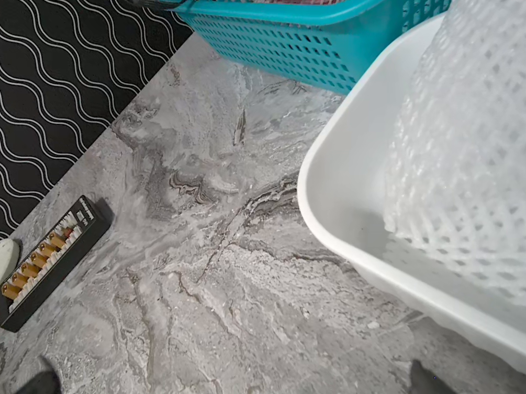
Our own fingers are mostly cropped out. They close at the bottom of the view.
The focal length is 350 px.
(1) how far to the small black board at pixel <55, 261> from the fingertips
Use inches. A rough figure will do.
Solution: 13 in.
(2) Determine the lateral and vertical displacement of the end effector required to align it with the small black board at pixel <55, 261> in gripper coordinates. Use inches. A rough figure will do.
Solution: Left by 8 in, down by 5 in.
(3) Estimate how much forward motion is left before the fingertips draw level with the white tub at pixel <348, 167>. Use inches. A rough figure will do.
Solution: 5 in.
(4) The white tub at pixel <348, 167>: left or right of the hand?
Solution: Right.
